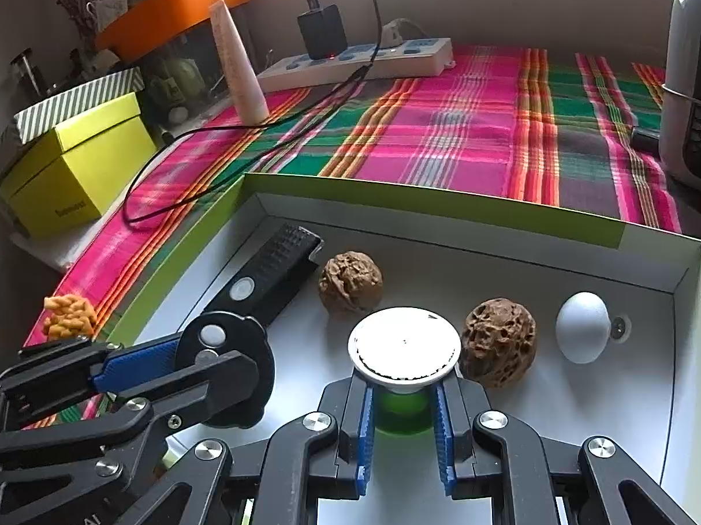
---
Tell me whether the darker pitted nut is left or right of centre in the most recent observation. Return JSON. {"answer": "right"}
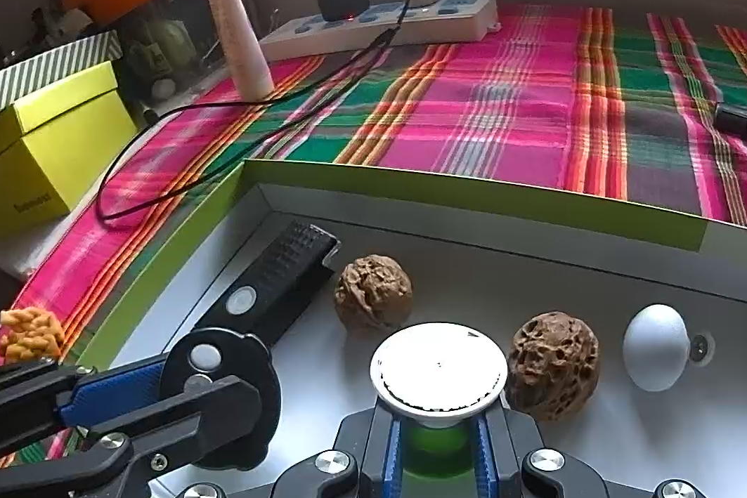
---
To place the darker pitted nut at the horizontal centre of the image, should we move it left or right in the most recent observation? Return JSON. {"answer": "left"}
